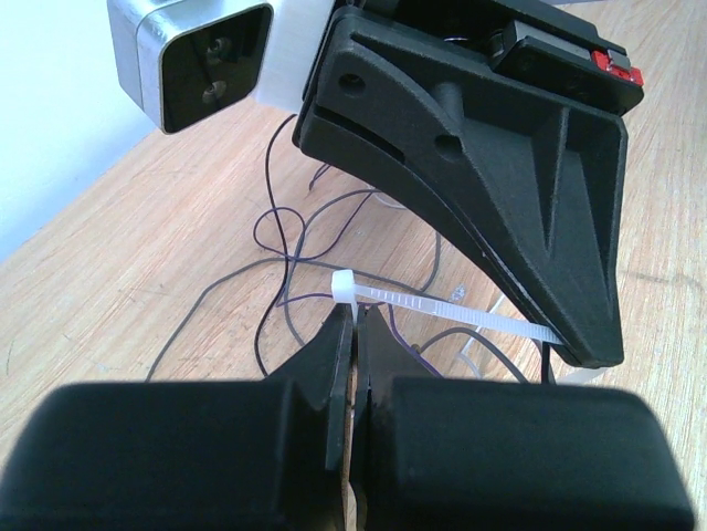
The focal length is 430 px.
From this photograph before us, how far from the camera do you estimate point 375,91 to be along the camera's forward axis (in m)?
0.12

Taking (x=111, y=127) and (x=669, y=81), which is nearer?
(x=669, y=81)

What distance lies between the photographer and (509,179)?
0.444 feet

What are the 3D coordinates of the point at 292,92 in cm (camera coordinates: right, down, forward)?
(-2.2, -6.3, 15.5)

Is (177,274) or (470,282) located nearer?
(470,282)

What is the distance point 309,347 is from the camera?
0.10 meters

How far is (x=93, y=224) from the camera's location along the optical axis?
1.676 feet

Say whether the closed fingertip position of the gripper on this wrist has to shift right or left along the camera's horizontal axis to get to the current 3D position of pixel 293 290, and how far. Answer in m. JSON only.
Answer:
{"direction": "left", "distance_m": 0.043}

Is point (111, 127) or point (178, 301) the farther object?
point (111, 127)

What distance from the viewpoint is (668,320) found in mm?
249

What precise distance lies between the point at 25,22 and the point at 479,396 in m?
0.71

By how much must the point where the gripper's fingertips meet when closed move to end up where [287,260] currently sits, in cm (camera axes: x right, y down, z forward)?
(-5.1, -2.3, 22.5)

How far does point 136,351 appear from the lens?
0.36 metres

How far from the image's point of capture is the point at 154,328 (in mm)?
370

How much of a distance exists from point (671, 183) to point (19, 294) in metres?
0.62

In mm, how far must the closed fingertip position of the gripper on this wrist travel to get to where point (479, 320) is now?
48

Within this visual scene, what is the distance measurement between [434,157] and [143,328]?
1.093 ft

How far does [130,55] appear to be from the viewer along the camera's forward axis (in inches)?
4.76

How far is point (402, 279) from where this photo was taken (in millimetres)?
326

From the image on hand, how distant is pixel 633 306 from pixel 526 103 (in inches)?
7.38

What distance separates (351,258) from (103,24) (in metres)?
0.54

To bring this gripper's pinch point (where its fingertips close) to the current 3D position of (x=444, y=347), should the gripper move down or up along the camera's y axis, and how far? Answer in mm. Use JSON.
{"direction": "down", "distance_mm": 34}

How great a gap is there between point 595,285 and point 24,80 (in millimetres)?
679

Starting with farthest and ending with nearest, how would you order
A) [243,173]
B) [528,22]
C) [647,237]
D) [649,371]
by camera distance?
[243,173] > [647,237] > [649,371] > [528,22]

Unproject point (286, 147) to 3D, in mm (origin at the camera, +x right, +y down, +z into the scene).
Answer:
(-77, -137, 496)

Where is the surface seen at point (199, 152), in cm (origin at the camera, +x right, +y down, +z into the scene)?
(-19.7, -14.7, 55.1)

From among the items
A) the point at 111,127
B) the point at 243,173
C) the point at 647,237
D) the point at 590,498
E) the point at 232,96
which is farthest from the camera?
the point at 111,127
